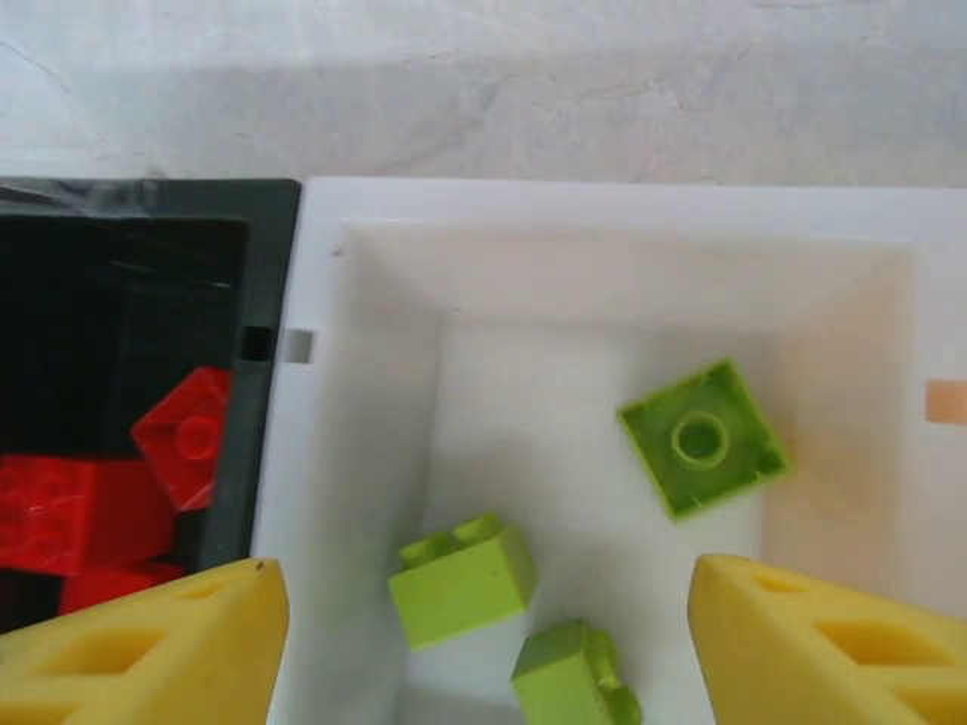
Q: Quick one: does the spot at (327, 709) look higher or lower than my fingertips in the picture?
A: In the picture, the spot at (327, 709) appears lower than the fingertips.
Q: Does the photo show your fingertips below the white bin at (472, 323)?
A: Yes.
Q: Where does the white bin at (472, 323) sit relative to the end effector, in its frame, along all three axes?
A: The move is 0.3 cm left, 0.2 cm up and 10.5 cm forward.
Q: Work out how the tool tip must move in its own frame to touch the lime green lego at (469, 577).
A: In the end effector's own frame, reaching the lime green lego at (469, 577) takes a move of 0.4 cm left, 4.1 cm down and 4.1 cm forward.
